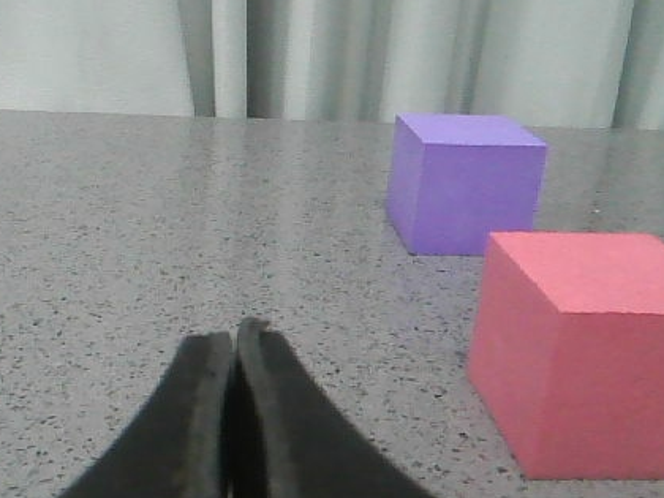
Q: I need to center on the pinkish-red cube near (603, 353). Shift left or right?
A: Right for the pinkish-red cube near (603, 353).
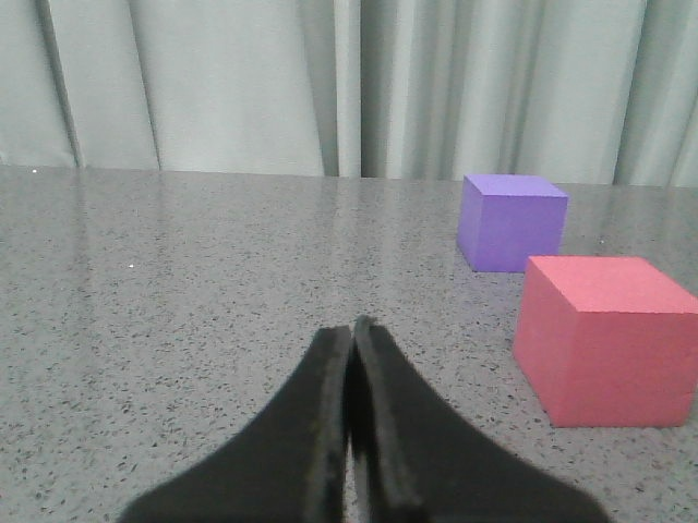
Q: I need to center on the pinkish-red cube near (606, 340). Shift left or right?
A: Right for the pinkish-red cube near (606, 340).
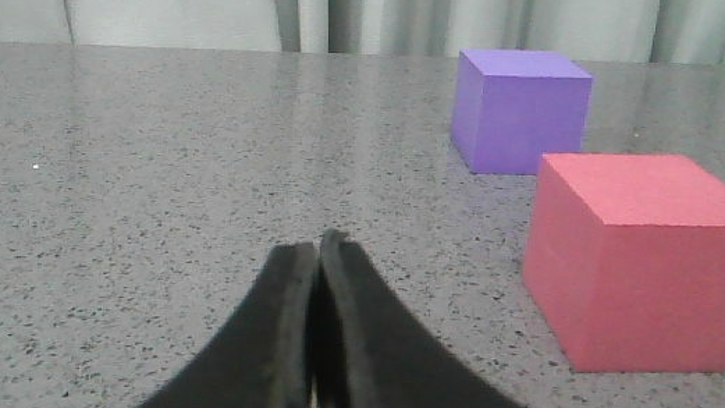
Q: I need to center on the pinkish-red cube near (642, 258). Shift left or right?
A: Right for the pinkish-red cube near (642, 258).
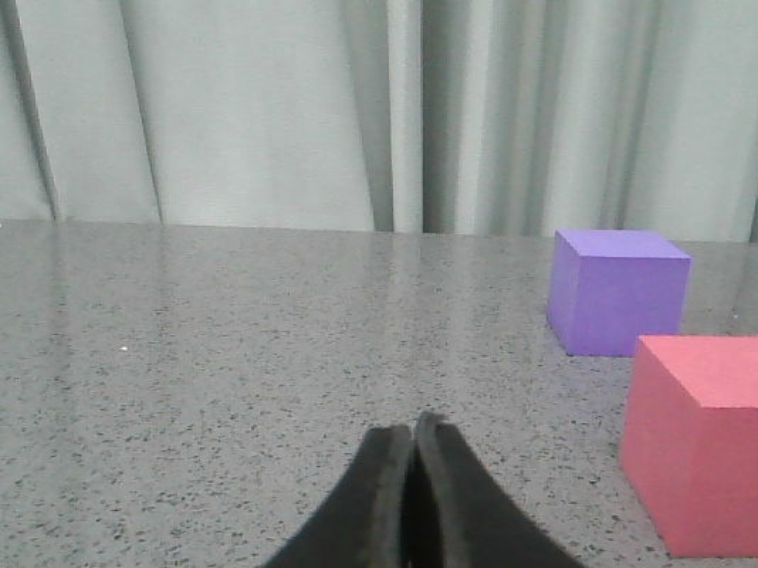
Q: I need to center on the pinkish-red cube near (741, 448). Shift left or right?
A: Right for the pinkish-red cube near (741, 448).
